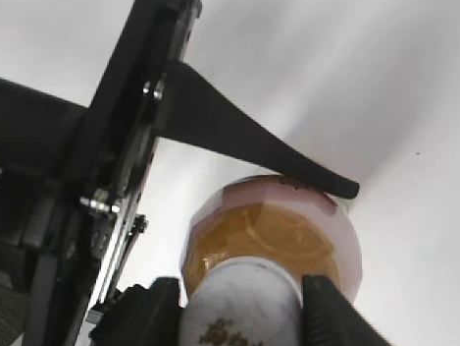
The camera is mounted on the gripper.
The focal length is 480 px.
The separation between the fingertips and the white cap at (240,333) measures 11 mm.
